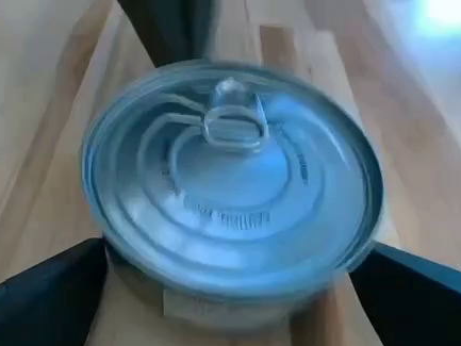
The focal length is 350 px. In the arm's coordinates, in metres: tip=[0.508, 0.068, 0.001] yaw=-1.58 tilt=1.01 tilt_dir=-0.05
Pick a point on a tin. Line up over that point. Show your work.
Tin: at (231, 175)
Spot straight below the gripper: (230, 250)
Error right in the picture ≈ -0.003 m
Error up in the picture ≈ 0.008 m
Picture right, in the arm's axes = (cos(yaw), sin(yaw)) = (cos(-1.58), sin(-1.58)) = (-0.009, -1.000)
Picture up, in the arm's axes = (-sin(yaw), cos(yaw)) = (1.000, -0.009)
Move = error right × picture right + error up × picture up = -0.003 × (-0.009, -1.000) + 0.008 × (1.000, -0.009) = (0.008, 0.003) m
New position = tip + move = (0.508, 0.068) + (0.008, 0.003) = (0.516, 0.071) m
Length of the move = √(0.008² + 0.003²) = 0.009 m
Lined up to begin with (within 0.02 m)? 0.009 < 0.02, so yes
